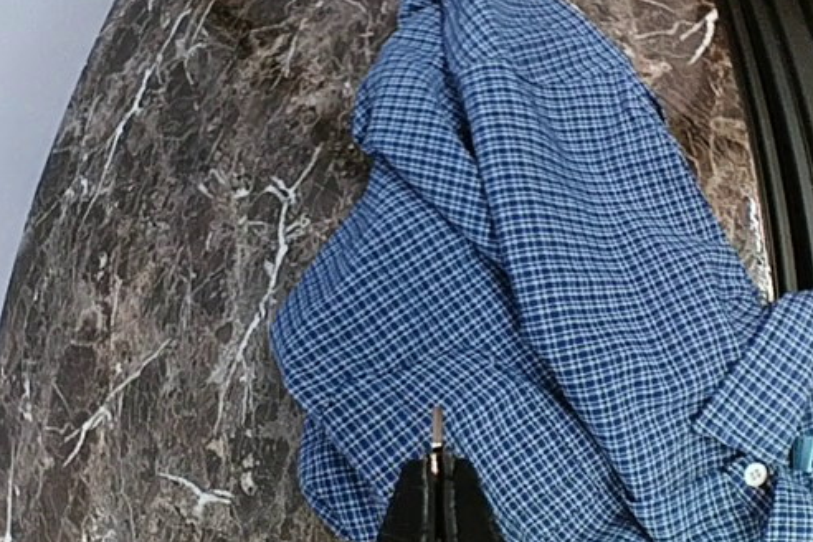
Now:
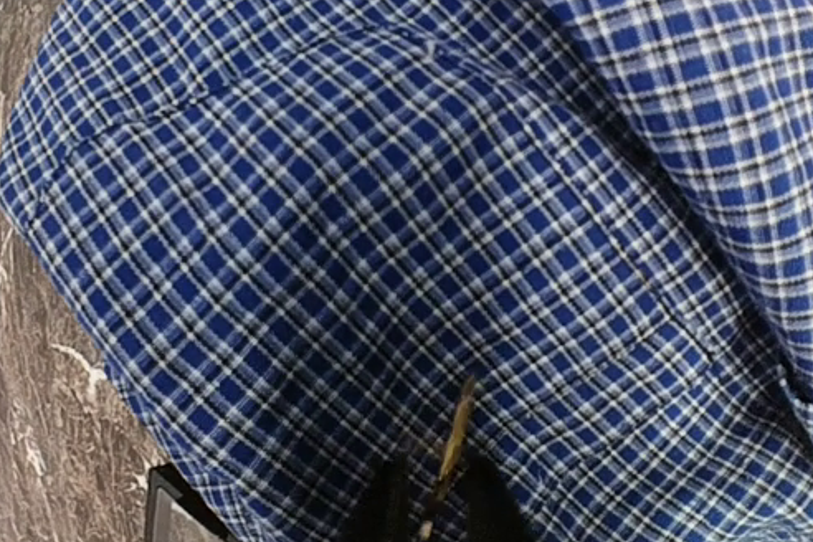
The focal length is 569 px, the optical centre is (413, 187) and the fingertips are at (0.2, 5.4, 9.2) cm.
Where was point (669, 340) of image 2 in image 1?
[580, 480]
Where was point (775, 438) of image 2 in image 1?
[628, 526]
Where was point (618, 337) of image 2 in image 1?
[560, 477]
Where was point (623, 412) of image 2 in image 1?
[561, 512]
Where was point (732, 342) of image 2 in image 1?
[607, 484]
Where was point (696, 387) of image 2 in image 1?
[591, 504]
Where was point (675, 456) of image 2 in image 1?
[582, 536]
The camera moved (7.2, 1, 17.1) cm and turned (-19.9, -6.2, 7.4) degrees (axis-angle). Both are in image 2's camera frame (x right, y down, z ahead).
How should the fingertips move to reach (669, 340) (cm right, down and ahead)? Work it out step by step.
Match in image 1: (580, 480)
Lens distortion: too large to triangulate
Depth ≈ 10.8 cm
Right of the camera ≈ 5.4 cm
Down from the camera ≈ 3.2 cm
From the fingertips = (right, down, depth) - fingertips = (5.4, 3.2, 10.8) - (0.2, 5.4, 9.2) = (5.2, -2.2, 1.6) cm
If I closed now, would that point be between the fingertips? no
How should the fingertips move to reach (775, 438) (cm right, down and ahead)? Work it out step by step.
Match in image 1: (628, 526)
Lens distortion: too large to triangulate
Depth ≈ 10.4 cm
Right of the camera ≈ 8.4 cm
Down from the camera ≈ 5.8 cm
From the fingertips = (right, down, depth) - fingertips = (8.4, 5.8, 10.4) - (0.2, 5.4, 9.2) = (8.2, 0.4, 1.2) cm
If I closed now, would that point be between the fingertips? no
